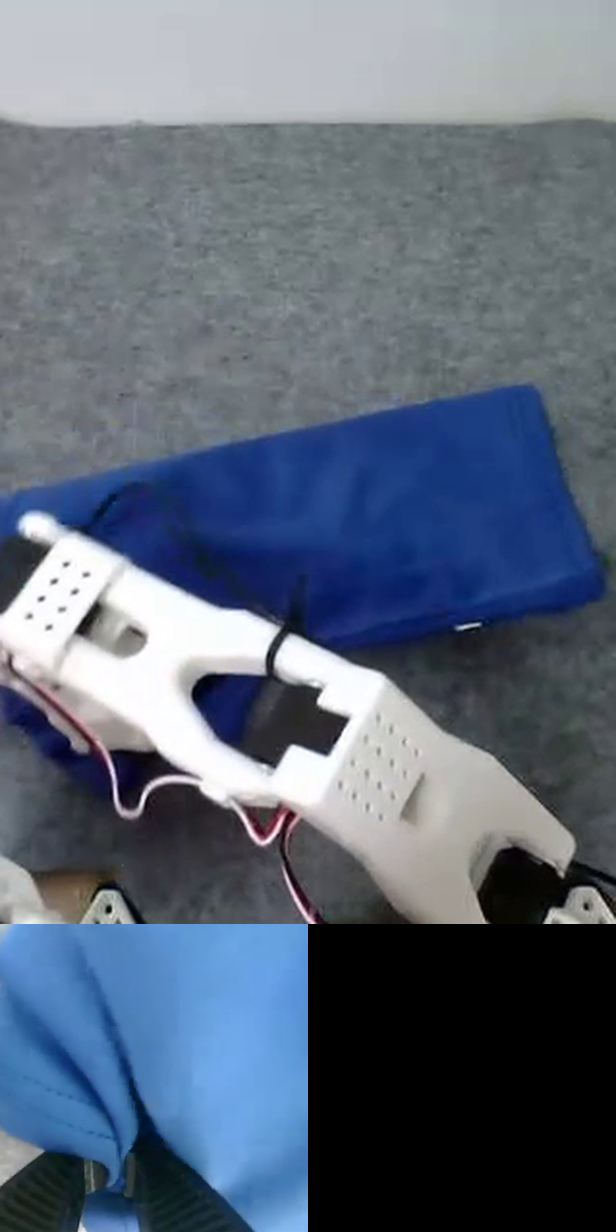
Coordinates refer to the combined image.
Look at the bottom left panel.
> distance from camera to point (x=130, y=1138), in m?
0.119
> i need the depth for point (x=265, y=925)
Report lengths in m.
0.077
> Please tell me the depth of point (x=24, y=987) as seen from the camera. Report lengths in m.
0.088
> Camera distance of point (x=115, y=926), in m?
0.076
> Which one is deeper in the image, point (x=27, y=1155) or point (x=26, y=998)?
point (x=27, y=1155)
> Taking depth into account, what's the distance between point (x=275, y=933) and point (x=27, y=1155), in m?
0.110
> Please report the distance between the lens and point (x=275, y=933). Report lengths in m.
0.078
